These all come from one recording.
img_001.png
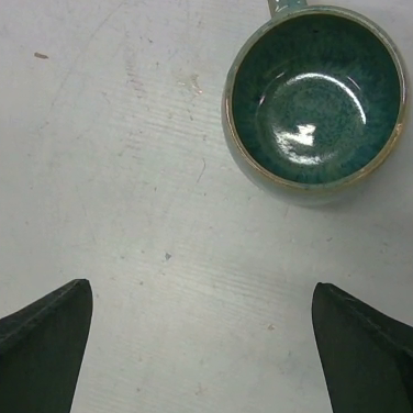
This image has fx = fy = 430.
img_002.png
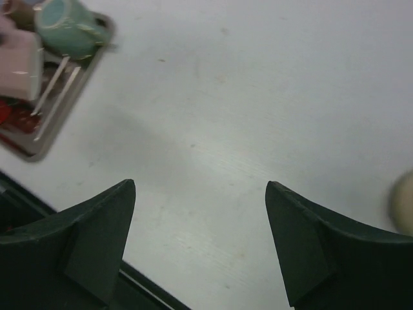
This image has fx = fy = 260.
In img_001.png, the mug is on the right.
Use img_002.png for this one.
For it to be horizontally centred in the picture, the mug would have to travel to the right.
